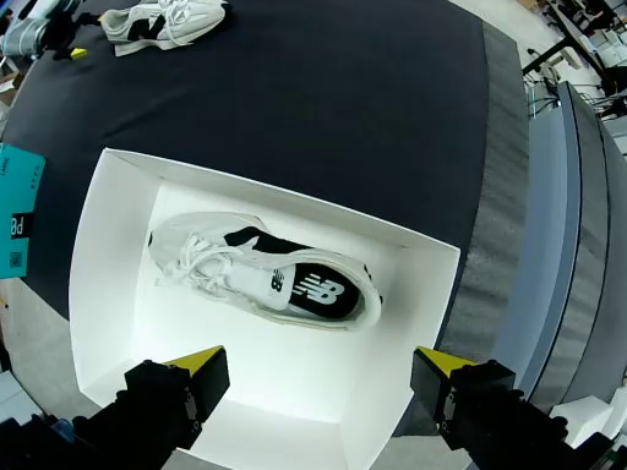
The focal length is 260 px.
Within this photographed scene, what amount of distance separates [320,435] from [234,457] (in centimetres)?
14.4

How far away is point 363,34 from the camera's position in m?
0.363

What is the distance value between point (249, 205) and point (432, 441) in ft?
1.783

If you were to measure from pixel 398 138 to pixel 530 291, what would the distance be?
38.9 centimetres

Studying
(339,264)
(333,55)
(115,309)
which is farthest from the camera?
(333,55)

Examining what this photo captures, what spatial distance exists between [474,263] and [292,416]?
378 mm

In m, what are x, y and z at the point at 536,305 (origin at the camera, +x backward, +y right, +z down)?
(-0.369, 0.460, 0.135)

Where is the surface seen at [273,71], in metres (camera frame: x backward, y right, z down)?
(-0.353, -0.065, -0.263)

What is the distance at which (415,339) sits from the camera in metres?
0.231

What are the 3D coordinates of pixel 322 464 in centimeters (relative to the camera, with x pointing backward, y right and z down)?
(-23.1, 0.9, 28.8)

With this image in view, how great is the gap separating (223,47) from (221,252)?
37.3 cm

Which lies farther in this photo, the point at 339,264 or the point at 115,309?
the point at 115,309

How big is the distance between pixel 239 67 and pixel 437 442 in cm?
78.0

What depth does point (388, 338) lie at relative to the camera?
296 millimetres

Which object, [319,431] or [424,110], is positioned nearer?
[319,431]

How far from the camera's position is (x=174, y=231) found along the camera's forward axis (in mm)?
279

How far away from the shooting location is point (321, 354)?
1.102 ft

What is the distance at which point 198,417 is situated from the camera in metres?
0.067

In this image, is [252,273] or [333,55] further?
[333,55]

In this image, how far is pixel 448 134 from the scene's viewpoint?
0.361 metres

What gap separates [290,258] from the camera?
0.252 meters

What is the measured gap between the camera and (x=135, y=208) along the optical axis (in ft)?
0.960

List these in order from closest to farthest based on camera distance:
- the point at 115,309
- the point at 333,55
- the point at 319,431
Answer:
1. the point at 115,309
2. the point at 319,431
3. the point at 333,55
